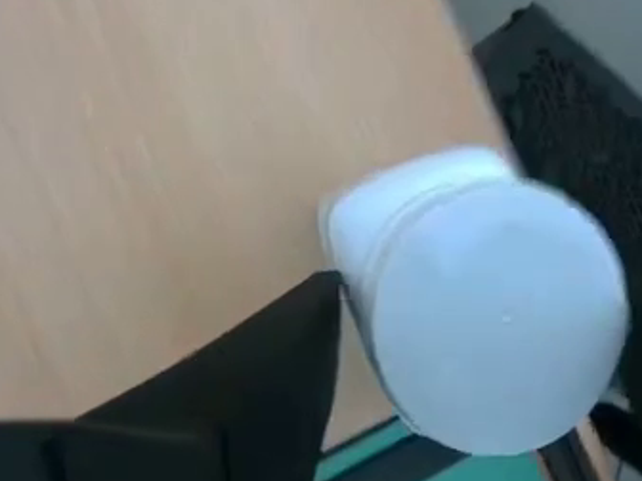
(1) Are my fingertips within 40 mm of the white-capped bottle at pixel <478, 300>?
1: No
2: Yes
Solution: 2: Yes
